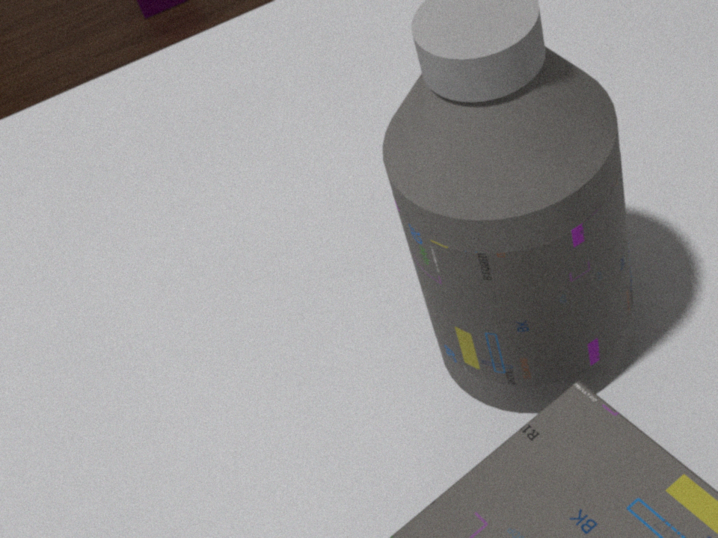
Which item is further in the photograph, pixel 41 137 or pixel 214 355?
pixel 41 137

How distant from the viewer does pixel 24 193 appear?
1.519 ft

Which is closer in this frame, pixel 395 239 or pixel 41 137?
pixel 395 239

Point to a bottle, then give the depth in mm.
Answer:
(512, 206), 279 mm

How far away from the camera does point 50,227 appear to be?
446 millimetres

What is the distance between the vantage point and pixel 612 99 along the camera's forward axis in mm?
421

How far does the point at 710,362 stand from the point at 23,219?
26.2cm

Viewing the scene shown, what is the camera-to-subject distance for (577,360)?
327 millimetres

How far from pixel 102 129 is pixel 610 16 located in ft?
0.68

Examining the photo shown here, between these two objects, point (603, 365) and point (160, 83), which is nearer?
point (603, 365)

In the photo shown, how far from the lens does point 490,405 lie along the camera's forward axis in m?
0.35

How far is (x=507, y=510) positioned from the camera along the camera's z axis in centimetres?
29.4

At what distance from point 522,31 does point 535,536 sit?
0.400ft

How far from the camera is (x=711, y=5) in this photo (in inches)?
17.37

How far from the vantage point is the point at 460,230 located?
0.942 feet

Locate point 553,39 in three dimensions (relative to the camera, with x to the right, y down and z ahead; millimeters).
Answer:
(75, -88, 449)

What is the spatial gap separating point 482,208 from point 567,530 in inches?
3.22

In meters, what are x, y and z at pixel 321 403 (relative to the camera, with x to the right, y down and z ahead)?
(-0.012, 0.042, 0.364)
